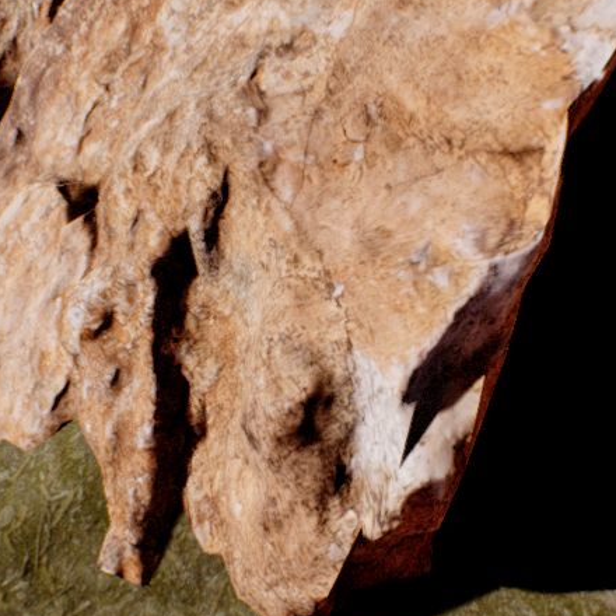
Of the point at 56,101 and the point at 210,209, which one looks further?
the point at 56,101

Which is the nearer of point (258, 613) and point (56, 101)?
point (258, 613)

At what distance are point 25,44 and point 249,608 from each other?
46303 millimetres

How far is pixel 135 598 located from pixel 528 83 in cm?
2179

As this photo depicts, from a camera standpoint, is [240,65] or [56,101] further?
[56,101]

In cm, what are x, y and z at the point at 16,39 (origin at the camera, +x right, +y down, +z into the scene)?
(-2419, -2243, 4113)

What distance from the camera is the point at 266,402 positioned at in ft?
43.3

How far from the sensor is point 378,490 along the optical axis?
37.0ft

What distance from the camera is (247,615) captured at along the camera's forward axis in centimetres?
1530

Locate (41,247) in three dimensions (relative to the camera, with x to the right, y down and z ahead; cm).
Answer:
(-1324, -300, 2420)

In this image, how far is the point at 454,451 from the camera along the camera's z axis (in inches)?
413

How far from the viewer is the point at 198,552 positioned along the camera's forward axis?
654 inches

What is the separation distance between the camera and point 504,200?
12.7 meters

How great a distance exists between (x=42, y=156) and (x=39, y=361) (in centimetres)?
1481

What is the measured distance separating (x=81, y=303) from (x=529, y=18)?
19.4m

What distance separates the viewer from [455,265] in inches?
478

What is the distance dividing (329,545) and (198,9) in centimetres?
2830

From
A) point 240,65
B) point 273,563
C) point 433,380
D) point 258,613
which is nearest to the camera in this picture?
point 433,380

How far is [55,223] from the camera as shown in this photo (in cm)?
2411

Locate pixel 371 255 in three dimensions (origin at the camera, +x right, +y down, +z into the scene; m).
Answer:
(1.95, -1.54, 13.22)

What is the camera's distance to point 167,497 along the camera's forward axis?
56.7 ft

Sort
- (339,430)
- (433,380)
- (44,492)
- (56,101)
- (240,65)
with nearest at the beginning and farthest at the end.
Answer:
(433,380)
(339,430)
(44,492)
(240,65)
(56,101)

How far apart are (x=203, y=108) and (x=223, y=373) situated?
35.5 feet
